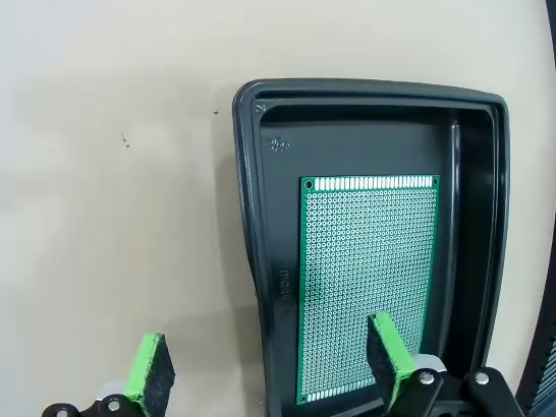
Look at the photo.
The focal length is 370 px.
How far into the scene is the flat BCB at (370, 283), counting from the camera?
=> I'd say 7.0 in.
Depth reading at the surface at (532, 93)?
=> Maybe 8.2 in.
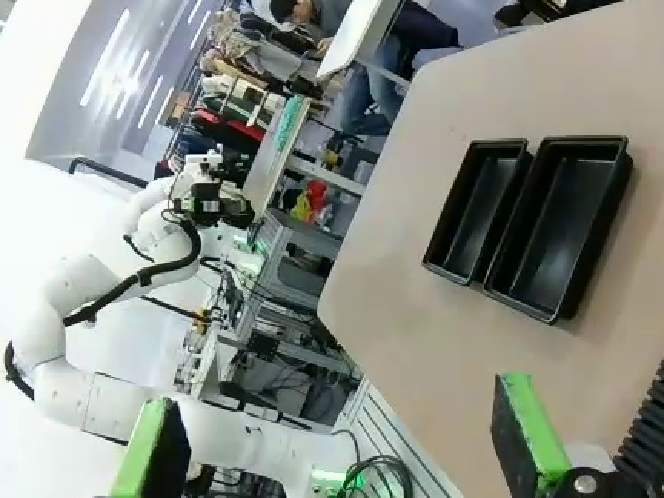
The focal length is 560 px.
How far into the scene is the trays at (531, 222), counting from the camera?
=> I'd say 23.0 in.
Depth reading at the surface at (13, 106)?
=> Maybe 141.8 in.
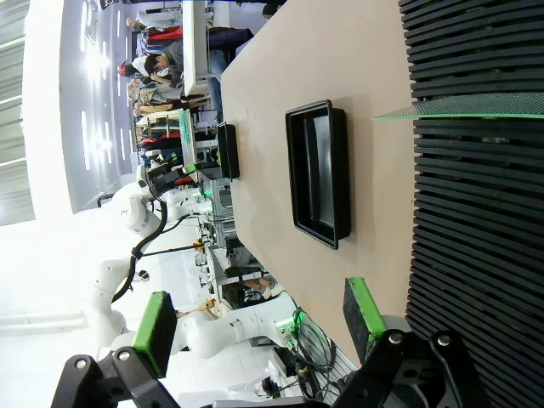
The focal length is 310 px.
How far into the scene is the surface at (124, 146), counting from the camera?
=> I'd say 280.2 in.
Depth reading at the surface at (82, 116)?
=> Maybe 164.8 in.
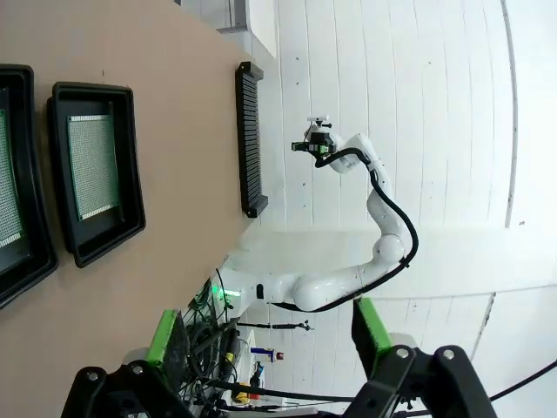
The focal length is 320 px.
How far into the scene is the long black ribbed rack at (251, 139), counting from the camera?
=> I'd say 39.0 in.
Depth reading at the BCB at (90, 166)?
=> Maybe 12.9 in.
